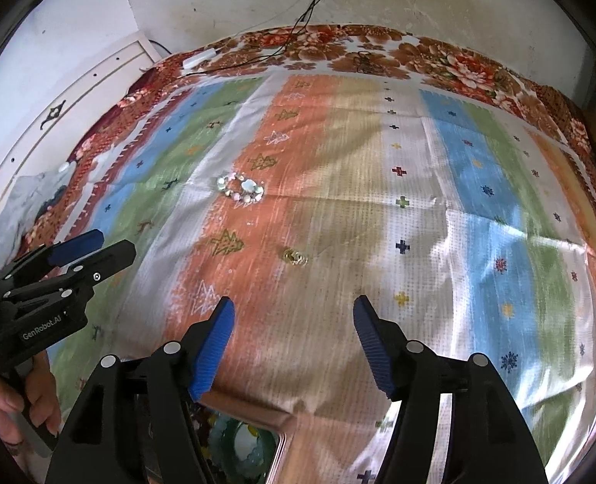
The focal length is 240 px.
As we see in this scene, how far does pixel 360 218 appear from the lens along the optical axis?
251mm

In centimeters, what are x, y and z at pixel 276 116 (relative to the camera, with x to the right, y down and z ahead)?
(-3.8, -22.5, 38.2)

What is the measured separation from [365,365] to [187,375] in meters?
0.156

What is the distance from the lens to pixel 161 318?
0.697 feet

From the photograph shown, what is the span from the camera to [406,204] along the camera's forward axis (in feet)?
0.823

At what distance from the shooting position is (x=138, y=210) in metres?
0.301

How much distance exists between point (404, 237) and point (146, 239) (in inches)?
12.48

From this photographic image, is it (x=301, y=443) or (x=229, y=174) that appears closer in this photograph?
(x=301, y=443)

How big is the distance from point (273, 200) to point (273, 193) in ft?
0.037

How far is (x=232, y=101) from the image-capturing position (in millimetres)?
437

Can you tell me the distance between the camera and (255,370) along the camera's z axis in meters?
0.183

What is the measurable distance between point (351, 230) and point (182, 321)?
0.200 meters

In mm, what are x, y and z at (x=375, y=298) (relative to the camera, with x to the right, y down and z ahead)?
(71, 52, 205)

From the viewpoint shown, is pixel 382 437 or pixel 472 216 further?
pixel 472 216

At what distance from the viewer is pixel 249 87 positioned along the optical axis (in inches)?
18.46

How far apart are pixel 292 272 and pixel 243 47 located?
87.1cm

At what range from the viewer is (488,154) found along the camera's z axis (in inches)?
11.48

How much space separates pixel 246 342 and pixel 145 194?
0.939 ft

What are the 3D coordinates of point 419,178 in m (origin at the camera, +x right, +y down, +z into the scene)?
(0.157, -0.082, 0.270)

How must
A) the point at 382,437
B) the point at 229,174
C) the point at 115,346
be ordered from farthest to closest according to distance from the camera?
1. the point at 229,174
2. the point at 115,346
3. the point at 382,437

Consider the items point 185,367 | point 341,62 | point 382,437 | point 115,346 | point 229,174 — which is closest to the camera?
point 185,367

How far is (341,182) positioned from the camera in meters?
0.280
